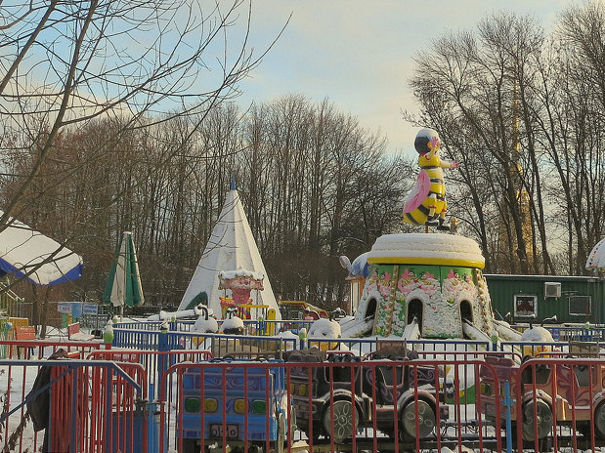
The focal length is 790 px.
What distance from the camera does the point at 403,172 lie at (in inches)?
1875

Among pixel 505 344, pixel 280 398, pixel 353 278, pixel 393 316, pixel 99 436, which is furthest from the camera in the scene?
pixel 353 278

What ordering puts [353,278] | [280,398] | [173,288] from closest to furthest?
[280,398], [353,278], [173,288]

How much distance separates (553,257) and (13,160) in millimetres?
41635

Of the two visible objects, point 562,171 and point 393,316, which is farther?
point 562,171

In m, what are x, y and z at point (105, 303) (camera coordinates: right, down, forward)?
(-7.35, 2.86, 29.24)

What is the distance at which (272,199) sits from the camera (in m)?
48.1

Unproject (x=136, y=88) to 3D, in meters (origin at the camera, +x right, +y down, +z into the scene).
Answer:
(-1.30, -1.08, 6.17)

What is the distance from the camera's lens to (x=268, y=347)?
10.9 meters

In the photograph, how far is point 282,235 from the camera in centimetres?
4718

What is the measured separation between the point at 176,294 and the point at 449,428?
3459 cm

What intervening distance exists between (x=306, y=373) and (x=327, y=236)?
3829 centimetres

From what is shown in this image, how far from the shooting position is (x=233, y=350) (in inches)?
421

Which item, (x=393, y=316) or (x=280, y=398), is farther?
(x=393, y=316)

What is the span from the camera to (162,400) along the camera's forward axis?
5610mm

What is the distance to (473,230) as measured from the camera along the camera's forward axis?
40548 mm

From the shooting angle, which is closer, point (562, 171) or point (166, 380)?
point (166, 380)

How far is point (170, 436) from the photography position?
9656 millimetres

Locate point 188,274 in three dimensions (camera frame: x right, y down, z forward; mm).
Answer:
(-6417, 2721, 44217)

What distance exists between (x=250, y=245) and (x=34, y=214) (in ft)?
71.4

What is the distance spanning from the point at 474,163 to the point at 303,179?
1248cm

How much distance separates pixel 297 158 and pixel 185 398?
40.7m

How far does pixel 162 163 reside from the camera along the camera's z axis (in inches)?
238
